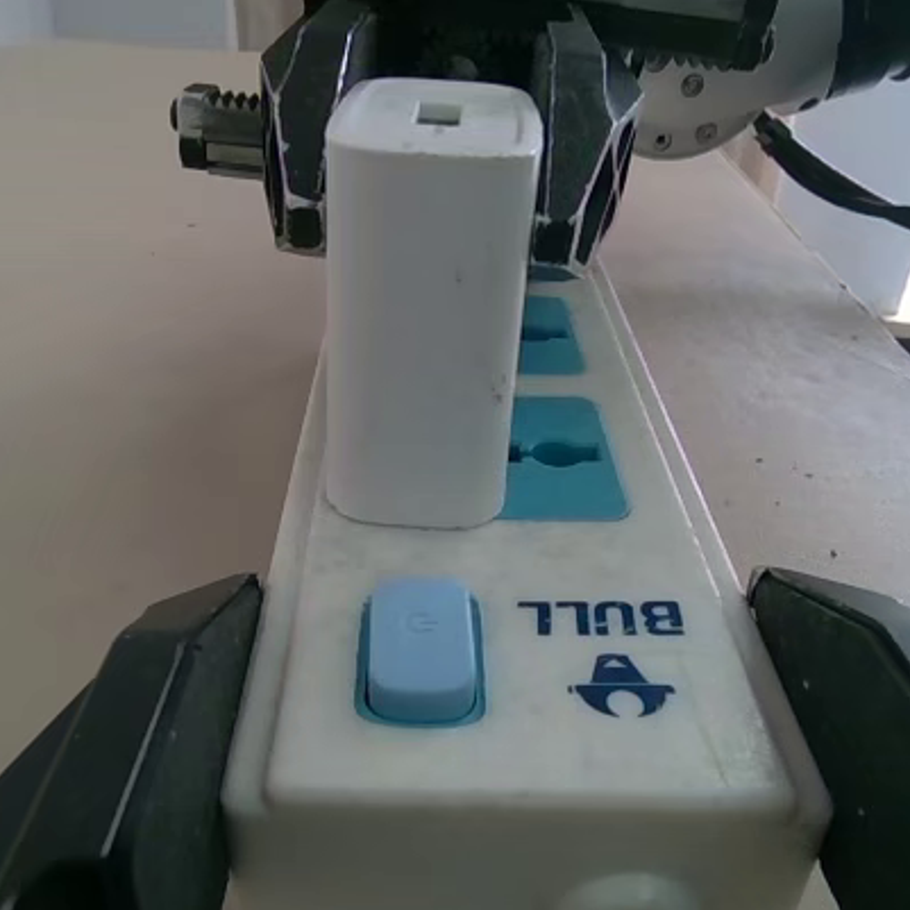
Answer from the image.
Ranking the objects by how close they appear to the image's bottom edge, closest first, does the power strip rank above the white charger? yes
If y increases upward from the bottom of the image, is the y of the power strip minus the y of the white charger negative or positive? negative
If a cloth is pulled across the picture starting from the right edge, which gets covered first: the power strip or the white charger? the power strip
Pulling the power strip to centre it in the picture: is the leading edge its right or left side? left
